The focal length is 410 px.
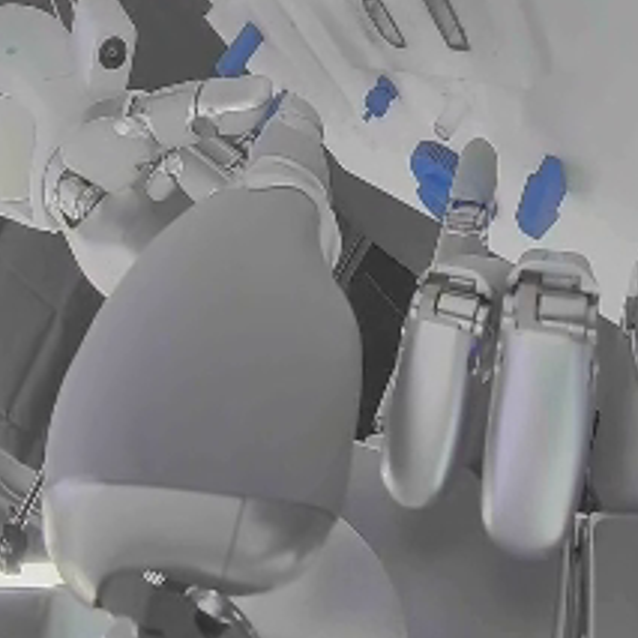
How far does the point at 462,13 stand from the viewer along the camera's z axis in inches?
4.03

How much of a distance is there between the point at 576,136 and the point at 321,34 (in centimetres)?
14.9

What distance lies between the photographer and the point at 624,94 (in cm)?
8.9

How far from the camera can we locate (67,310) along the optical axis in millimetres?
975

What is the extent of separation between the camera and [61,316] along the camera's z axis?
974mm

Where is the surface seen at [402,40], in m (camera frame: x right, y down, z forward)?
(0.032, -0.085, 0.138)

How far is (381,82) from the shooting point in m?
0.197

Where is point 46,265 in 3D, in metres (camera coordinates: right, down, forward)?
(-0.700, -0.082, 0.918)

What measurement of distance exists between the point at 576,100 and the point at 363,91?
0.147 metres

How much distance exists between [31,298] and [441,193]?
1.086 metres

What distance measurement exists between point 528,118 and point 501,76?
0.029 meters

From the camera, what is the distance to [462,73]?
126 millimetres

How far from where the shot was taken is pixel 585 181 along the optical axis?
134 millimetres

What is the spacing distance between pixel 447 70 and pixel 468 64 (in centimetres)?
1.3

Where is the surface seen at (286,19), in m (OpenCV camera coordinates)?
(-0.022, -0.146, 0.219)

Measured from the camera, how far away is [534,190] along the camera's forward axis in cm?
13.8

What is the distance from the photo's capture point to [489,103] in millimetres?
144
